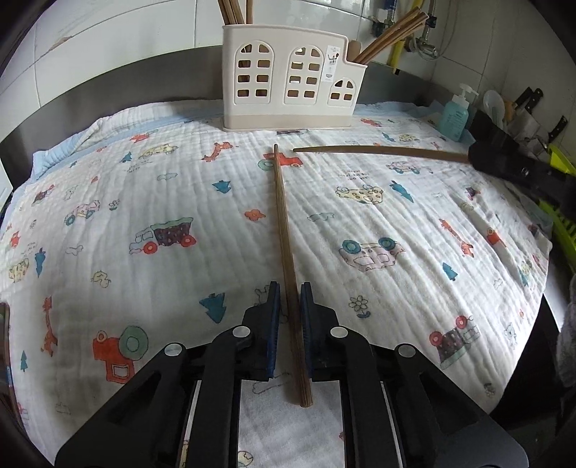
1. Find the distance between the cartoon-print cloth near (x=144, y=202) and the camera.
Approximately 16.3 centimeters.
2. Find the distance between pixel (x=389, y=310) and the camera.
Approximately 12.7 centimeters.
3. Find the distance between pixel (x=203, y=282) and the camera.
Approximately 12.7 centimeters.
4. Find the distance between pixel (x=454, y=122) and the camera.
Approximately 38.4 centimeters.
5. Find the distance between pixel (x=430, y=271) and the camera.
Approximately 14.9 centimeters.
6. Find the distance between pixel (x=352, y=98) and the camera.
Approximately 26.9 centimeters.
